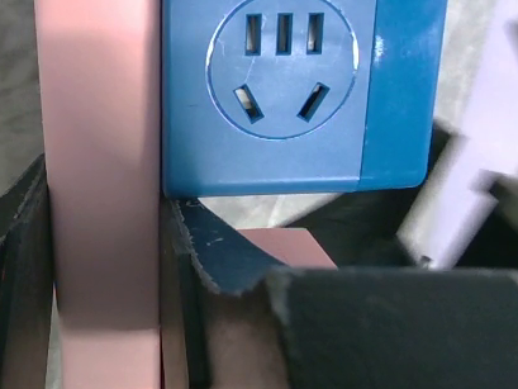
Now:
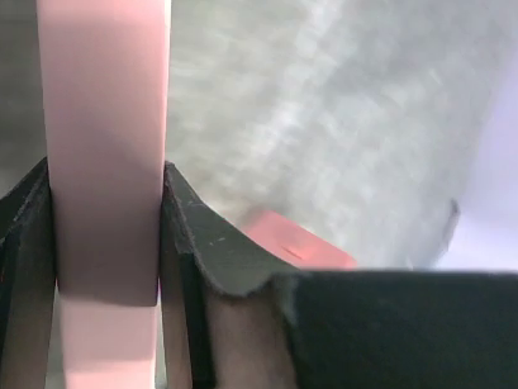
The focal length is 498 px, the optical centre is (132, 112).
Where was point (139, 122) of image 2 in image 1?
moved
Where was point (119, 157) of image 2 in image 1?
moved
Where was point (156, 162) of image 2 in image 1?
moved
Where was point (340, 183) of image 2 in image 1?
hidden
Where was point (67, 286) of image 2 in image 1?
moved
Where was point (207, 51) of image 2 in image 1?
hidden
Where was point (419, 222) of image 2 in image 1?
hidden
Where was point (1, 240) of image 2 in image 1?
on the gripper
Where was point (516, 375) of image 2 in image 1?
on the gripper
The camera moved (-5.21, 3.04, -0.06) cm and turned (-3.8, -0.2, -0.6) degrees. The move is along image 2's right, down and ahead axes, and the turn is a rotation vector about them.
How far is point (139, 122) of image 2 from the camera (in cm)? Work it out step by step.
Same point in image 1: it moved, so can't triangulate
Depth: about 11.0 cm
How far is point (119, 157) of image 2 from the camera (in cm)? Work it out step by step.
Same point in image 1: it moved, so can't triangulate
Depth: about 11.3 cm
